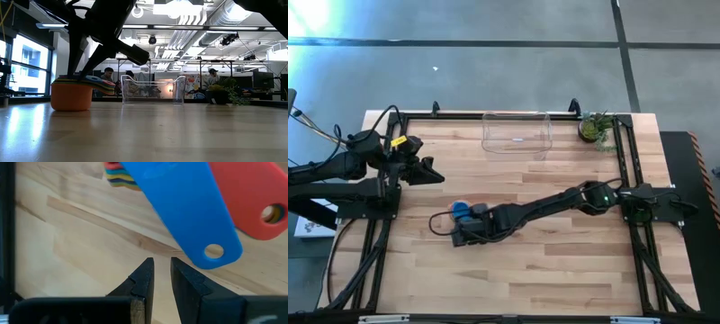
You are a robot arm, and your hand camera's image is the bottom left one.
In a straight line, how far is the coral-red handle near (253, 192) from the fingertips (cm)? Just the number. 6.6
